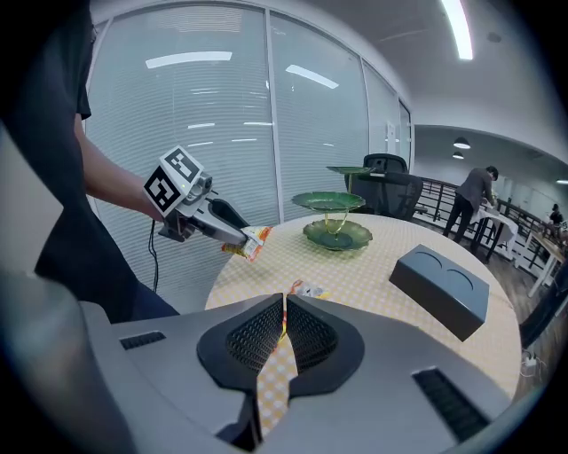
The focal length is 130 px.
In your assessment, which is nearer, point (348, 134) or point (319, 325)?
point (319, 325)

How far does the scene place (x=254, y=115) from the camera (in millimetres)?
620

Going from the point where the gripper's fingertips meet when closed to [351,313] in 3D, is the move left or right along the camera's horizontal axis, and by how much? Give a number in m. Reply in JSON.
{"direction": "right", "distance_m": 0.047}

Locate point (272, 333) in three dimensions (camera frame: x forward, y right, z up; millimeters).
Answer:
(87, -10, -80)

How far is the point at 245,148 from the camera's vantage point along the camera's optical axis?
67.0 centimetres

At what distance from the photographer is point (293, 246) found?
1.616ft

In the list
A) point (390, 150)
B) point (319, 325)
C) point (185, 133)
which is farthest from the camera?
point (390, 150)

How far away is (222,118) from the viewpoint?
21.62 inches

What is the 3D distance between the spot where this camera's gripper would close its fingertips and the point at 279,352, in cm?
17.0

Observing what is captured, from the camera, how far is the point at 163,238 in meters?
0.593

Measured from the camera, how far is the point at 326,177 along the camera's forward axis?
39.97 inches

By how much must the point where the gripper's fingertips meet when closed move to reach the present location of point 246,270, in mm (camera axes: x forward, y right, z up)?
(274, -111, -71)

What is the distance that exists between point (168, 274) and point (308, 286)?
35.19 inches

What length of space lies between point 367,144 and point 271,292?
5.373 ft

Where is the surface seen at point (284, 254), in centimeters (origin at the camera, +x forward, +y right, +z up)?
(44.5, -0.5, -8.7)

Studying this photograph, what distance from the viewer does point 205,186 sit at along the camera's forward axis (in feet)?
0.685

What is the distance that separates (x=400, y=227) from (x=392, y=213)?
0.259 meters

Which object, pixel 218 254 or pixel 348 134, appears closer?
pixel 218 254

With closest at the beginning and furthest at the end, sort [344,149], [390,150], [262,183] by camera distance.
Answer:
[262,183] < [344,149] < [390,150]

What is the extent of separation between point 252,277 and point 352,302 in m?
0.261

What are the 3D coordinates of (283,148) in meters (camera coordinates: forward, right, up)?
(0.770, -0.016, 0.512)

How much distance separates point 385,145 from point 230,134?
187.8 centimetres

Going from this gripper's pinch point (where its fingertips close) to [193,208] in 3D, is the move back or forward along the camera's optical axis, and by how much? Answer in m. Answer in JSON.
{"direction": "forward", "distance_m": 0.078}

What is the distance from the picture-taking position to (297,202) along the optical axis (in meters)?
0.342

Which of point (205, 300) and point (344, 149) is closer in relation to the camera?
point (205, 300)

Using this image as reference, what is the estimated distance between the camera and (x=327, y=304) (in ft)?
0.279

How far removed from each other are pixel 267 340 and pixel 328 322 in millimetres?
50
